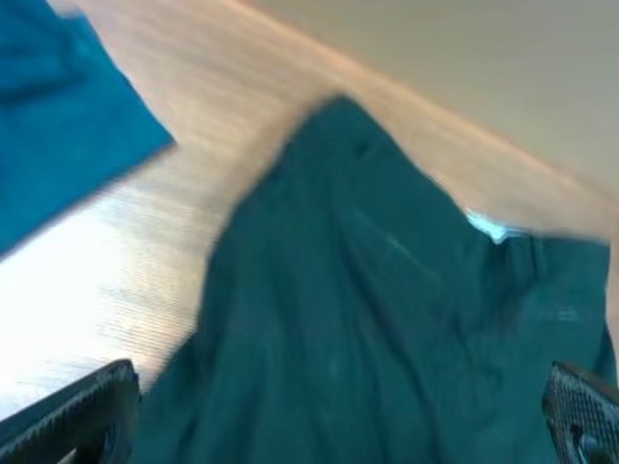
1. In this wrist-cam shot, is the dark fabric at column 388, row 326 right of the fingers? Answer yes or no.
Yes.
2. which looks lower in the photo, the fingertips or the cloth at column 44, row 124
The fingertips.
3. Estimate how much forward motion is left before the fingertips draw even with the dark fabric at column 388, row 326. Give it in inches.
9.6 inches.
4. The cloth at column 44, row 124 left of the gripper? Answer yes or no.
Yes.
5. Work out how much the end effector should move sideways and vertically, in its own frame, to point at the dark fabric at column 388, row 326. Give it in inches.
Right: 1.6 inches and down: 7.1 inches.
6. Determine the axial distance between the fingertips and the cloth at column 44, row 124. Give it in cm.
25.5 centimetres.
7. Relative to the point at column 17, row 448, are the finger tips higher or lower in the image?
Higher.
